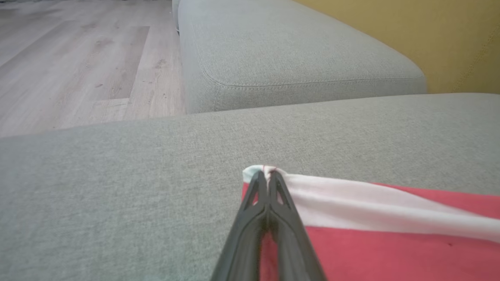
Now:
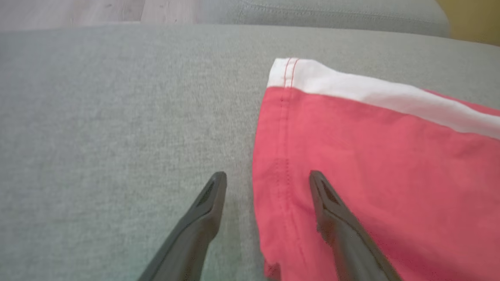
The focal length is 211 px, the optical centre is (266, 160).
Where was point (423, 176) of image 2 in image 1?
out of view
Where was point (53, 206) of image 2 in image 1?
out of view
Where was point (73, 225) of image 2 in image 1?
out of view
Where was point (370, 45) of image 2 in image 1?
[354, 123]
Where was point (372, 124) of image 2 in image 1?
[380, 257]
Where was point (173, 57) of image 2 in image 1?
[122, 176]
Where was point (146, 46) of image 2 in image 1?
[93, 162]
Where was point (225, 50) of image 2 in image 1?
[187, 156]
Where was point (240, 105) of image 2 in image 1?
[199, 246]
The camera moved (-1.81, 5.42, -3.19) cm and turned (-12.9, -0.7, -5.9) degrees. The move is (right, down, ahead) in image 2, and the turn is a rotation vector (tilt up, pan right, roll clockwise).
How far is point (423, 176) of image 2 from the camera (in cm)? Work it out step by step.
Match in image 1: out of view, so can't triangulate
Depth by eye ≈ 12.3 cm
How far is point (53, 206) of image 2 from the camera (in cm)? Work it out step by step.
Match in image 1: out of view, so can't triangulate
Depth by eye ≈ 9.6 cm
